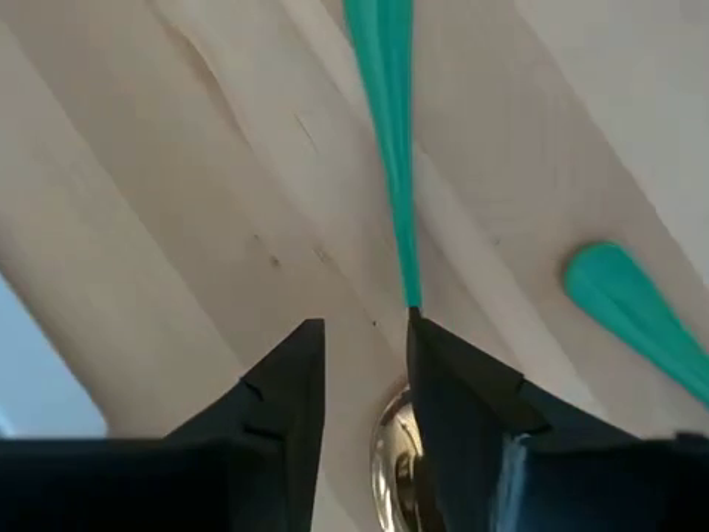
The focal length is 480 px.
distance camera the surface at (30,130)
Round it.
about 0.17 m
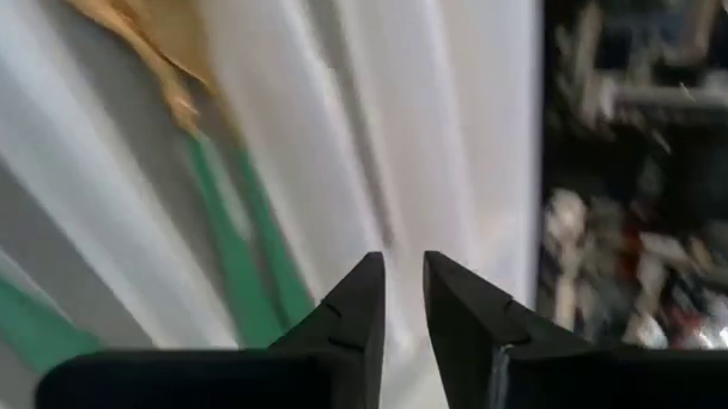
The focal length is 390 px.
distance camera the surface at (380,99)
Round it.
about 0.18 m
